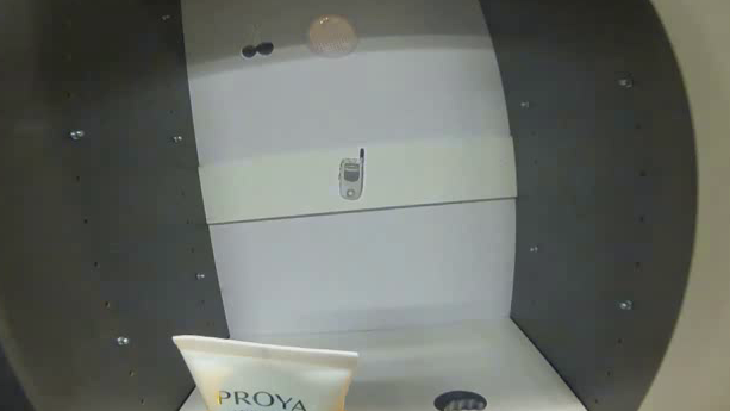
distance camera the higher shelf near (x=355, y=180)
41.7 cm
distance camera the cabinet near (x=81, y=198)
20.9 cm
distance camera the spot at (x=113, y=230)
24.4 cm
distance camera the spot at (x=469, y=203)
42.7 cm
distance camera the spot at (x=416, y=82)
40.0 cm
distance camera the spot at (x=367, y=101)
40.2 cm
